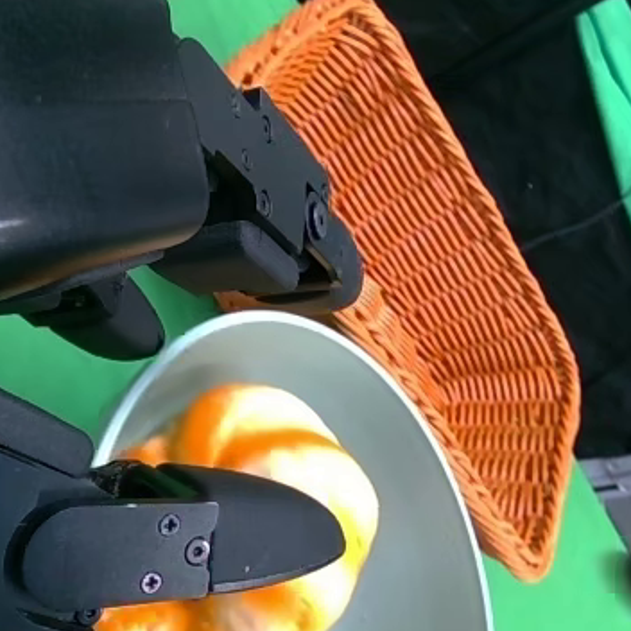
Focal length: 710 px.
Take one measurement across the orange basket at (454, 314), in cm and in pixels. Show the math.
Actual size: about 29.5 cm
Edges: (277, 25), (561, 522)
Size in the image = sqrt((561 - 277)^2 + (522 - 25)^2) = 572 px
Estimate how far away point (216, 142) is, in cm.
12.9
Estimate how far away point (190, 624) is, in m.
0.217
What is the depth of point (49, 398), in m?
0.278
